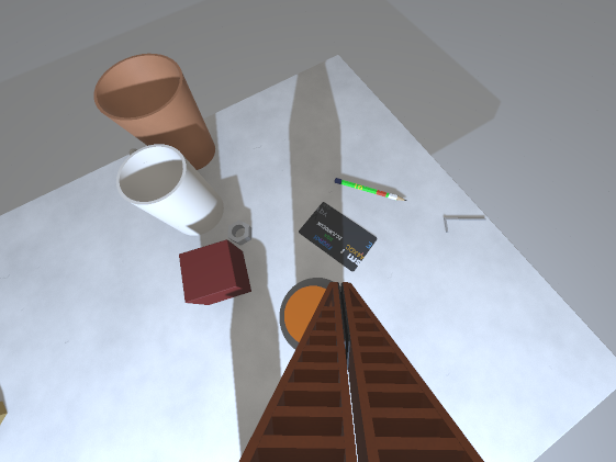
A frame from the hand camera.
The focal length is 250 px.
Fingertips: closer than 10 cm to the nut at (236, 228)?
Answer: No
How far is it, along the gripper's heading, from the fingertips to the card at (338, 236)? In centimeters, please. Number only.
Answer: 18.8
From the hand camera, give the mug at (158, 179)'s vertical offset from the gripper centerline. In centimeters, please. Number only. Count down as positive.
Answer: -1.6
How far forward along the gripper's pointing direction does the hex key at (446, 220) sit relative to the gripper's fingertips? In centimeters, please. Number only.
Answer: 19.7
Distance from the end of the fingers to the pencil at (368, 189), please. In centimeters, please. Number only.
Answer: 23.1
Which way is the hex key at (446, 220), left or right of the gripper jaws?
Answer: right
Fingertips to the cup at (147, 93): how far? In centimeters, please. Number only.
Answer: 34.8
